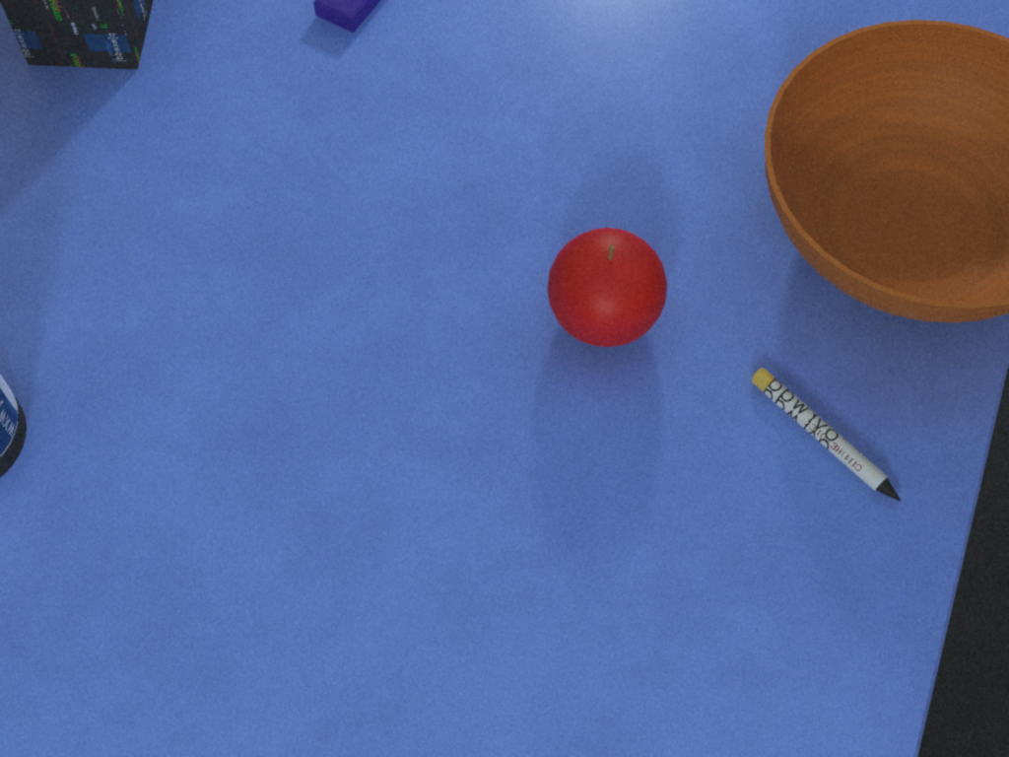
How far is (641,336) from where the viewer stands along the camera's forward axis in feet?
2.543

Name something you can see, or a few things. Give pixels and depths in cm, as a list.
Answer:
- pen (824, 433): 73.8 cm

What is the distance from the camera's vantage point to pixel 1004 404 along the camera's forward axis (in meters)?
1.581

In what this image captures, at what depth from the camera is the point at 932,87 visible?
0.814 meters

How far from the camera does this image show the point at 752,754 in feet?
2.201

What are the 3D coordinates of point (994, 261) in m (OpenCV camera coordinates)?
(0.268, -0.064, 0.788)

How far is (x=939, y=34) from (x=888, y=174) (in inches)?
3.19

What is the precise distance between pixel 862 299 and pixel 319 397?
285 millimetres

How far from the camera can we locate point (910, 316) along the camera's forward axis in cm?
73.0

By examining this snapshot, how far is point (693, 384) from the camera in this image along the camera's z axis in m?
0.761

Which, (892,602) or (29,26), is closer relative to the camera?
(892,602)

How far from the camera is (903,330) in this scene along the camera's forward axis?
0.776 meters

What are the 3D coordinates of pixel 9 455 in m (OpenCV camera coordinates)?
(-0.252, 0.039, 0.734)

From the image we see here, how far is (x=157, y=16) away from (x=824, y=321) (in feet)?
1.449

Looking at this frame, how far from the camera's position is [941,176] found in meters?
0.818

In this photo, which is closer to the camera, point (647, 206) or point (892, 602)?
point (892, 602)

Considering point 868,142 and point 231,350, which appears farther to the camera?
point 868,142

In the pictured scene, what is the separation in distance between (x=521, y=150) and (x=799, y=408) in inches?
8.79
